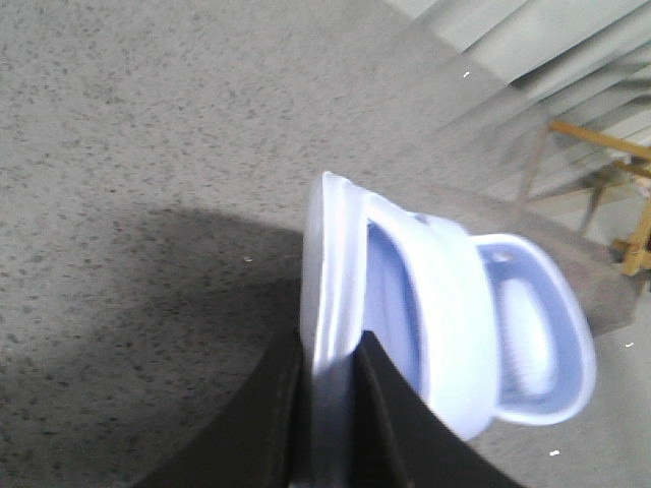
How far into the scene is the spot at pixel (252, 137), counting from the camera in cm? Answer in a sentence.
It's roughly 29.3 cm from the lens.
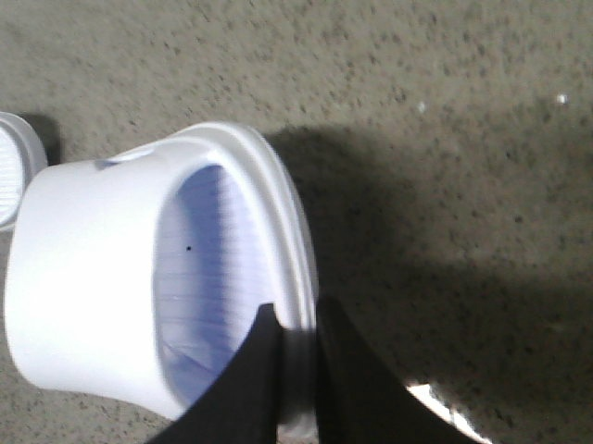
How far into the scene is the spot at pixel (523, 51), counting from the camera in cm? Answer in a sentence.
It's roughly 16.0 cm from the lens.
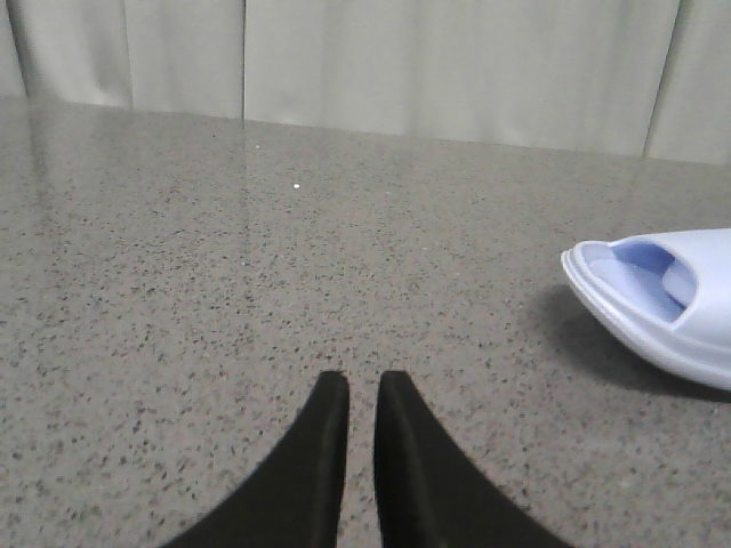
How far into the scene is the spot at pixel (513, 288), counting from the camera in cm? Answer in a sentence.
It's roughly 32.5 cm from the lens.
